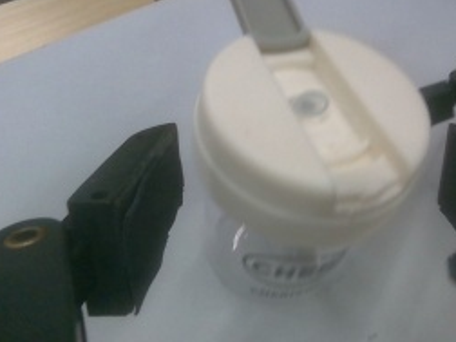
Q1. Give me the width of the white round lid, please.
A1. around 7.0 cm

Q2. Please tell me the depth of the white round lid as seen from the camera.
A2. around 13.0 cm

